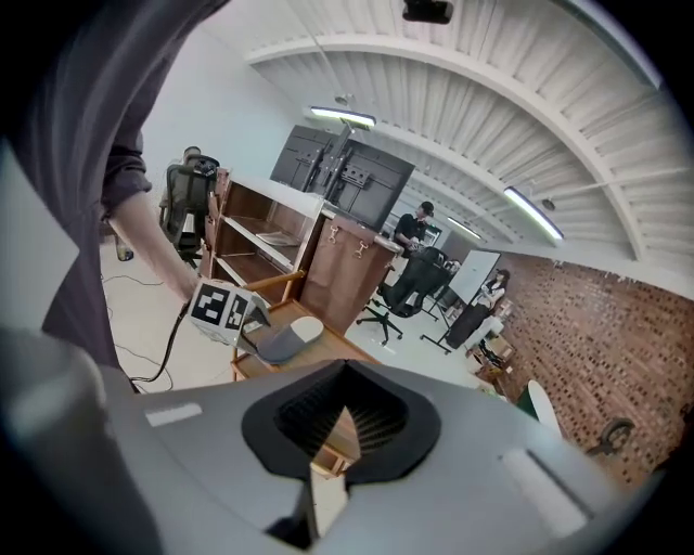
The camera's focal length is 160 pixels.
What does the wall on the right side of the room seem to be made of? The wall on the right seems to be made of brick.
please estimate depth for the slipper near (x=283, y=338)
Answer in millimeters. 462 millimeters
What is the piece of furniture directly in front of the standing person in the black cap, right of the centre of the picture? It is a black office chair on wheels.
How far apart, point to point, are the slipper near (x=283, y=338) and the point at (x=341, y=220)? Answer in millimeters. 435 millimeters
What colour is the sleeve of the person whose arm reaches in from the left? Dark grey
